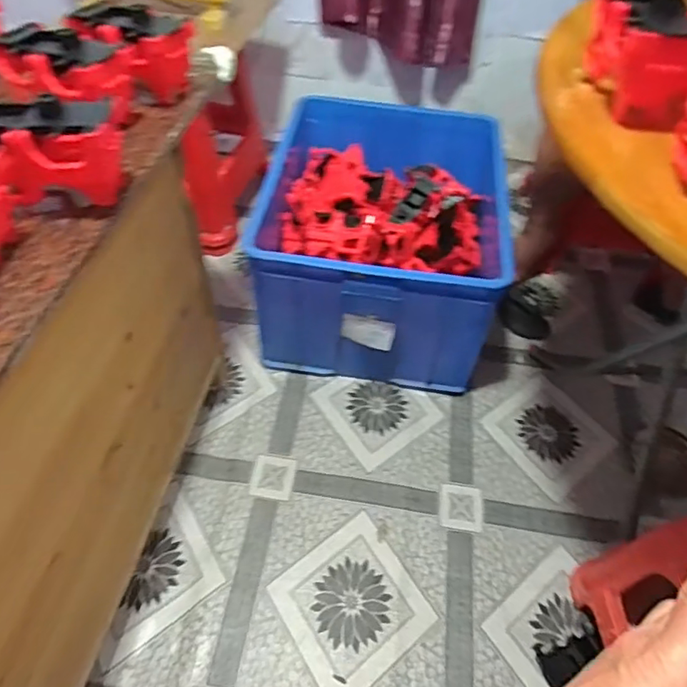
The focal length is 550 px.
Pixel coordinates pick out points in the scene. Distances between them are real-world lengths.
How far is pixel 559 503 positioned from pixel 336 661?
0.494 meters

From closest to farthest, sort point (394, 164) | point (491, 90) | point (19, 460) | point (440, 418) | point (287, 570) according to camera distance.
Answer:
point (19, 460) → point (287, 570) → point (440, 418) → point (394, 164) → point (491, 90)

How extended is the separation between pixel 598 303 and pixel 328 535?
94.7 centimetres

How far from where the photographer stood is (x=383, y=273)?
1017 millimetres

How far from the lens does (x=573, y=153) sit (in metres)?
0.531

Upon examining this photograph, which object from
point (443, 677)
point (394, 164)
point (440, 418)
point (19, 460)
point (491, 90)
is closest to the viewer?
point (19, 460)

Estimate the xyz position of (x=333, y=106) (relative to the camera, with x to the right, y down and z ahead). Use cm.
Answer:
(-2.3, -57.3, 133.4)

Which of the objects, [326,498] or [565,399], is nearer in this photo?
[326,498]

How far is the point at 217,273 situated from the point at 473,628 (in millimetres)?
981

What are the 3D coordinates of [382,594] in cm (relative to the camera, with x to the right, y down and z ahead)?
(6.6, 42.4, 93.1)

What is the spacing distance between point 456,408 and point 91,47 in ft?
2.955

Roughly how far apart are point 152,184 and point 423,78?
1.083m

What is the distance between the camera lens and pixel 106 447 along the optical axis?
2.431 ft

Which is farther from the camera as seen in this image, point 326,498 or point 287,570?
point 326,498

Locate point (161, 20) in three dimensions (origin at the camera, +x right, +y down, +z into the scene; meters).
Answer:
(-0.226, -0.400, 0.682)

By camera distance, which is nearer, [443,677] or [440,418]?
[443,677]

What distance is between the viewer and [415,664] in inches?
34.08

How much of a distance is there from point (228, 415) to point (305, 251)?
37.7cm

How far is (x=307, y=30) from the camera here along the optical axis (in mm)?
1499

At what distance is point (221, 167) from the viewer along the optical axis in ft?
4.482

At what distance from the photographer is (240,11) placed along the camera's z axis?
47.92 inches

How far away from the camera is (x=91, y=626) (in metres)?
0.762

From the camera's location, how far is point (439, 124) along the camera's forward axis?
1315 millimetres
